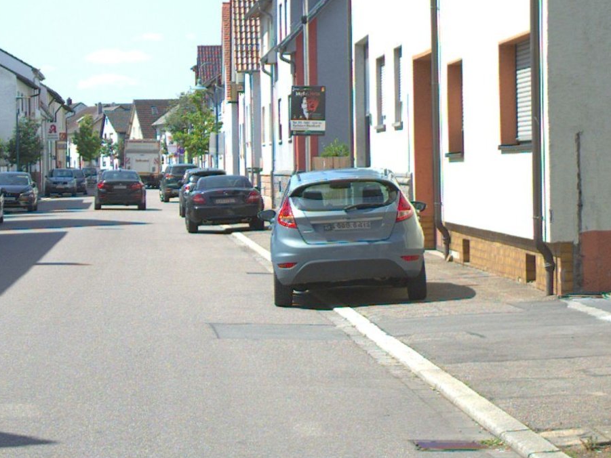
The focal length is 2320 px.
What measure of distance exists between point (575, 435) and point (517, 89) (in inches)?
603

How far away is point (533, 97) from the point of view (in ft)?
91.3

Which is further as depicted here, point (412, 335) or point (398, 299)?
point (398, 299)

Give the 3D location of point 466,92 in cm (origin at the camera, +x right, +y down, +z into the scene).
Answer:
(230, -194, 3336)

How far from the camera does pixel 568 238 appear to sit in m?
24.4

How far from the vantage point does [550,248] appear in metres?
26.5

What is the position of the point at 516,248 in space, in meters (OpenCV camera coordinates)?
(2.63, 0.24, 29.30)

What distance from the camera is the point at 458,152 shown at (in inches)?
1339

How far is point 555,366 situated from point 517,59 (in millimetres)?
11038

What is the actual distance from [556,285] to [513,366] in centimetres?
856

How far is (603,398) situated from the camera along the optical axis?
49.5ft

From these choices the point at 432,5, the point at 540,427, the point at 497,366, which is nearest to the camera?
the point at 540,427

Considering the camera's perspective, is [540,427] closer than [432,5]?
Yes

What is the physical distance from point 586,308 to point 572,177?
1580 mm

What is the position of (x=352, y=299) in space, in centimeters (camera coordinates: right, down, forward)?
(53, 79, 2619)

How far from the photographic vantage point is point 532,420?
548 inches

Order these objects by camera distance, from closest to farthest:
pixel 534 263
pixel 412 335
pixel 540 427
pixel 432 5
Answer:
pixel 540 427 → pixel 412 335 → pixel 534 263 → pixel 432 5

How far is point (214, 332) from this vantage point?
21336mm

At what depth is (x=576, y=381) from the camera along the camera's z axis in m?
16.3

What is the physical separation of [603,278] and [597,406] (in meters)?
9.73

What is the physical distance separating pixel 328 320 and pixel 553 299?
2.70 meters

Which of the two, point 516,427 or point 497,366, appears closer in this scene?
point 516,427

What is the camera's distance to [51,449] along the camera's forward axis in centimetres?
1260
